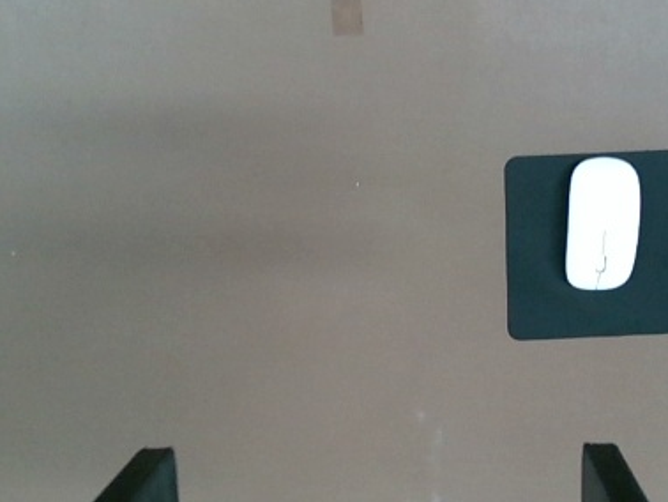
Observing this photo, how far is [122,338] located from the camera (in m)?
0.633

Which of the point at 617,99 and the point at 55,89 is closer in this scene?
the point at 617,99

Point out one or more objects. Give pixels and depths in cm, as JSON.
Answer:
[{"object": "mouse", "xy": [603, 225], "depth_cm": 54.3}]

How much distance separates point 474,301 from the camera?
23.06 inches

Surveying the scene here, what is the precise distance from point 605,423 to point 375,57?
0.382m

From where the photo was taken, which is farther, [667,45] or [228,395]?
[228,395]

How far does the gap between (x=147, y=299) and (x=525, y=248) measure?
328mm

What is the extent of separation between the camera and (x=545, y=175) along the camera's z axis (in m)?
0.547

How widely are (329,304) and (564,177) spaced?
0.227 meters

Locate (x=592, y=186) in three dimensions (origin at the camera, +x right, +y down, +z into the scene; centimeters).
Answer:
(21.1, -5.2, 53.6)

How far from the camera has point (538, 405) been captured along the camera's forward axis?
607 mm

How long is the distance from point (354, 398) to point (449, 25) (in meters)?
0.333

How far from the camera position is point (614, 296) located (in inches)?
22.43

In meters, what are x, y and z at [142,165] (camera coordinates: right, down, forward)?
(-0.156, -0.072, 0.585)

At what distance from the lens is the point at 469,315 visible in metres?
0.590

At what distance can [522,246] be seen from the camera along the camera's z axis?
22.32 inches

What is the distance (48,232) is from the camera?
0.612m

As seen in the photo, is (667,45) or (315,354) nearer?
(667,45)
